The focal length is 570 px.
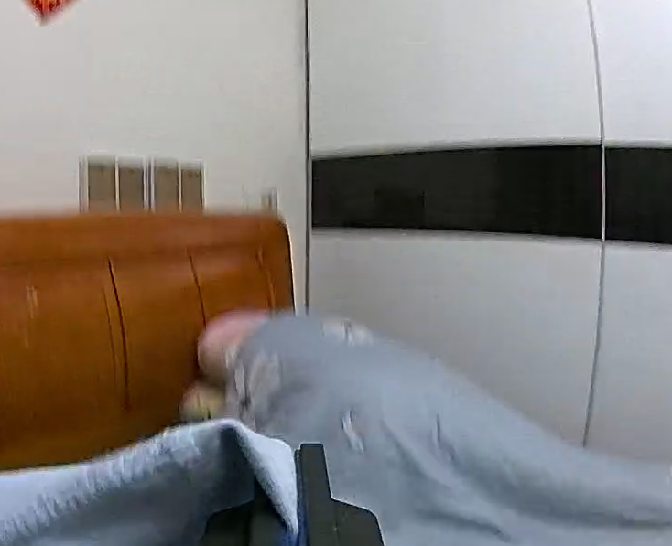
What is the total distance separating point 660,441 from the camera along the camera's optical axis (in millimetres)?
1344

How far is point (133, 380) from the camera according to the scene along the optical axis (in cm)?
123.6

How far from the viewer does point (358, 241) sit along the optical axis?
1887mm

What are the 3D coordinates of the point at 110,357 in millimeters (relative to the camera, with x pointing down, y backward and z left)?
(187, -1186, 509)

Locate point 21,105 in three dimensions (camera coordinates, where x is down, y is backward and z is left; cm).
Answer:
(-40.7, -112.1, 72.2)

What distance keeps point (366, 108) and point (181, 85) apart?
61.6cm

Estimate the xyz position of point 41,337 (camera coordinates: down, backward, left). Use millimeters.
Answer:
(131, -1060, 618)

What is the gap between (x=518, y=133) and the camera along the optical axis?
1.525 metres

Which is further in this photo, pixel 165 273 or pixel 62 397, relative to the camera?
pixel 165 273

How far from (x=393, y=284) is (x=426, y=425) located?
32.96 inches

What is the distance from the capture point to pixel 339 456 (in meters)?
1.018

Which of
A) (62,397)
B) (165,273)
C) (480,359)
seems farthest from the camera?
(480,359)

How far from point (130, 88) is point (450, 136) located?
3.045 feet

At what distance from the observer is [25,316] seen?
3.389 ft

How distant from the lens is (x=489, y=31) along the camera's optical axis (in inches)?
60.28

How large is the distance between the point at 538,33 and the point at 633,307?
32.11 inches

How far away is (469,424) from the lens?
1.037 m

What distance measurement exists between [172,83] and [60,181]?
429mm

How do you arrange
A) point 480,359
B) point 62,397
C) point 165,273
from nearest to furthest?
1. point 62,397
2. point 165,273
3. point 480,359

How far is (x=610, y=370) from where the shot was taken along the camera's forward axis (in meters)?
1.442

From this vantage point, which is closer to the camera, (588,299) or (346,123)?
(588,299)

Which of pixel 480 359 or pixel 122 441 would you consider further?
pixel 480 359

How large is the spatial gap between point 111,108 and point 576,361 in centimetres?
144.1
